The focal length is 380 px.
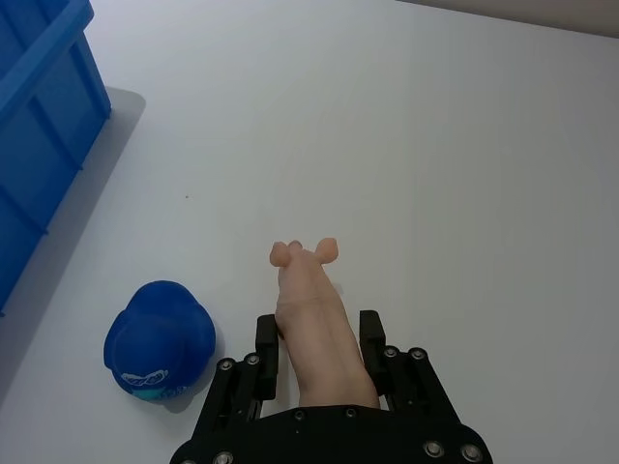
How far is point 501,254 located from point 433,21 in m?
0.264

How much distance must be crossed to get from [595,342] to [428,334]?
9.3 centimetres

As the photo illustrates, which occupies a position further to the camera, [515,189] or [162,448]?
[515,189]

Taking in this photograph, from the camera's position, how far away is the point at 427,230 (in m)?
0.234

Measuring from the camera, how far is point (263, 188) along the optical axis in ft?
0.787

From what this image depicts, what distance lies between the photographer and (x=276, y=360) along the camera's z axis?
0.150 metres

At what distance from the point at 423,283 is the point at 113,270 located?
0.553 feet

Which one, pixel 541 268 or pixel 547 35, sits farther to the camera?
pixel 547 35

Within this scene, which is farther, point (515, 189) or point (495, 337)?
point (515, 189)

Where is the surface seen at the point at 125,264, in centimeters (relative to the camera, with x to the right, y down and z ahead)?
(-9.8, 1.7, 20.3)

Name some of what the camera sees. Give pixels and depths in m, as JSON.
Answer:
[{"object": "pink doll", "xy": [310, 300], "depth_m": 0.162}]

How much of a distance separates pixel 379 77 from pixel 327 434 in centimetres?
28.4

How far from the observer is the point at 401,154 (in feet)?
0.877

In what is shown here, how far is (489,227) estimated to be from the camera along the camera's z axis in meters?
0.240

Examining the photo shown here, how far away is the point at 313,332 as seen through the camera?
0.505 ft

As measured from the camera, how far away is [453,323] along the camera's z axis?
203 millimetres

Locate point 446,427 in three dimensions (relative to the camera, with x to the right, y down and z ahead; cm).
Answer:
(3.8, 5.4, 10.5)

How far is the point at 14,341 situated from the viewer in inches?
6.96
